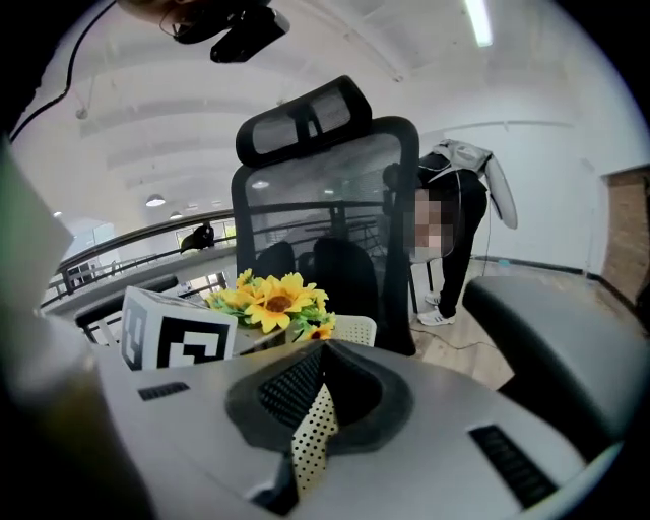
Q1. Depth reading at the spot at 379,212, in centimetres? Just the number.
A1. 26.5

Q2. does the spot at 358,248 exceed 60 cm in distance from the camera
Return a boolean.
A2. false

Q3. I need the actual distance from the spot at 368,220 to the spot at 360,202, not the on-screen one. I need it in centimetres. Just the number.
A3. 3.9

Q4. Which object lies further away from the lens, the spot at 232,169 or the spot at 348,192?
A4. spot at 232,169

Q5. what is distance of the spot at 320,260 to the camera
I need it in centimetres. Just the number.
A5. 31.5

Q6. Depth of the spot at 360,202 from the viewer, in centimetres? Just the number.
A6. 27.7

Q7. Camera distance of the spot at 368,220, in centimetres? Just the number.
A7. 27.4

